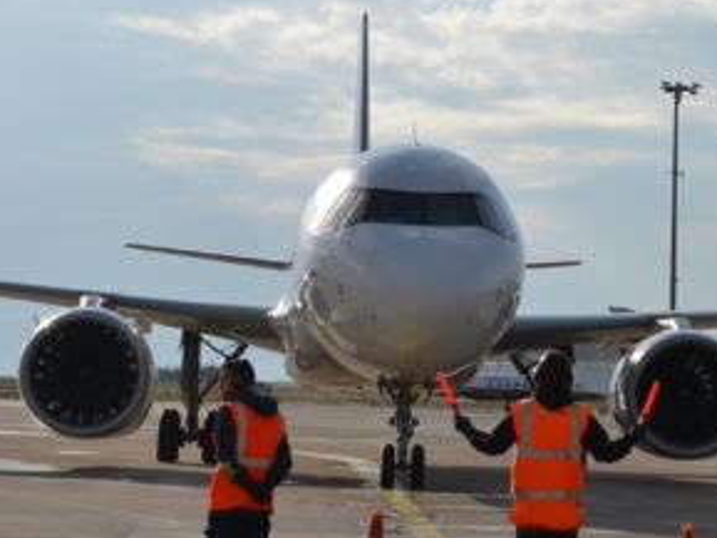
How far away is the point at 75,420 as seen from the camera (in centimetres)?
2913

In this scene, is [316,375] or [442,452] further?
[442,452]

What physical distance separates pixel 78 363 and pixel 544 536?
1819cm

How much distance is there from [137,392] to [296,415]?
136 feet

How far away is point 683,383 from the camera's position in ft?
90.9

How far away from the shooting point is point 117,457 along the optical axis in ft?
111

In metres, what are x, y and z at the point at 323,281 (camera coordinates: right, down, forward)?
(-0.40, 0.15, 25.71)

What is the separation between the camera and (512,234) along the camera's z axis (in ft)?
86.6

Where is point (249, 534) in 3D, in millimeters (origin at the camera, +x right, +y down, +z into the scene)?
(-592, 1445, 11972)

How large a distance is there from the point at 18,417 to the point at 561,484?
44974 mm

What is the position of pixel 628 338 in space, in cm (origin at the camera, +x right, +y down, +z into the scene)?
(398, 102, 3215)

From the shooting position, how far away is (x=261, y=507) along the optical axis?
39.7ft

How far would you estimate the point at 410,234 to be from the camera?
25.0 m

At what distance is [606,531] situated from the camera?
67.6 feet

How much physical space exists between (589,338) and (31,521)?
44.0 feet

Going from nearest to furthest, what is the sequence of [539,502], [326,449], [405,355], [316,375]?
[539,502] < [405,355] < [316,375] < [326,449]

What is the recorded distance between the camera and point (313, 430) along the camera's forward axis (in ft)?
167

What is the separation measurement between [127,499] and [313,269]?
4060 mm

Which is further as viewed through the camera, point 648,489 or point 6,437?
point 6,437

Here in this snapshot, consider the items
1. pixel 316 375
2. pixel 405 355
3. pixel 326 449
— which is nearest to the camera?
pixel 405 355

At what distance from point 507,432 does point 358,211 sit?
44.5 ft

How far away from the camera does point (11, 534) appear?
18354 mm
